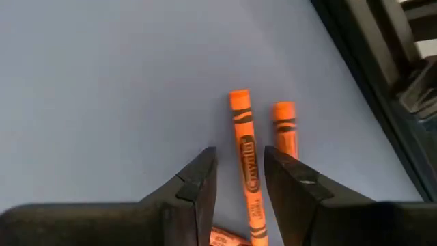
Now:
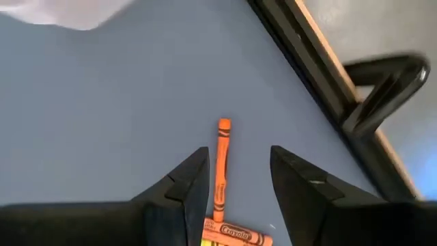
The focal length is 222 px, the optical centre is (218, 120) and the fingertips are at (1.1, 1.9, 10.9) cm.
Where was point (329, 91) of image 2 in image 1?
[382, 49]
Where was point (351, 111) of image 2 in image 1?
[411, 78]
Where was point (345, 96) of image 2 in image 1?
[403, 50]
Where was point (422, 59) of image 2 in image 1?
out of view
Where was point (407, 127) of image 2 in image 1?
out of view
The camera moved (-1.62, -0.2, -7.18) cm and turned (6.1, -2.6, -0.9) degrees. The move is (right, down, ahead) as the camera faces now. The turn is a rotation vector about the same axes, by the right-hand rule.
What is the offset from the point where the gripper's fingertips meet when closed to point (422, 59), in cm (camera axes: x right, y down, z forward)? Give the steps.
Match in image 1: out of view, so can't triangulate
Depth by eye ≈ 15.5 cm
Right of the camera ≈ 14.5 cm
Down from the camera ≈ -4.3 cm
From the fingertips = (right, down, depth) − fingertips = (14.5, -4.3, 15.5) − (1.1, 1.9, 10.9) = (13.4, -6.2, 4.6) cm
Would the fingertips close on that exact spot? no
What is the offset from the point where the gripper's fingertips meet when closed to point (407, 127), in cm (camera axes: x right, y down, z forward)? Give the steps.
Match in image 1: out of view, so can't triangulate
Depth by eye ≈ 19.4 cm
Right of the camera ≈ 16.8 cm
Down from the camera ≈ 0.6 cm
From the fingertips = (right, down, depth) − fingertips = (16.8, 0.6, 19.4) − (1.1, 1.9, 10.9) = (15.7, -1.3, 8.5) cm
Would the fingertips close on that exact spot? no
